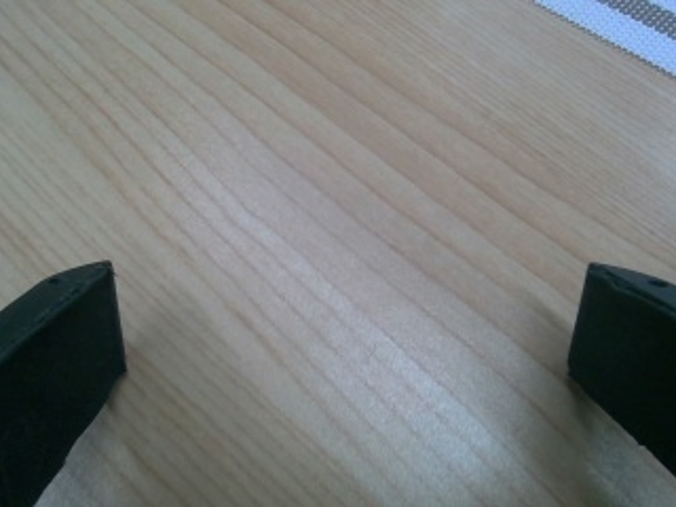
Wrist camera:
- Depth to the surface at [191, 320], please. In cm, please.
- 9.9 centimetres.
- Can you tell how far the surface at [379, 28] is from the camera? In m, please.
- 0.143 metres.
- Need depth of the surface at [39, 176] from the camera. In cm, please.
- 11.2 centimetres.
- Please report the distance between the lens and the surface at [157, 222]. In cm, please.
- 10.9 centimetres.
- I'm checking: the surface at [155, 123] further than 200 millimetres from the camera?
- No.
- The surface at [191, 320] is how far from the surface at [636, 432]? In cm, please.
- 8.4 centimetres.
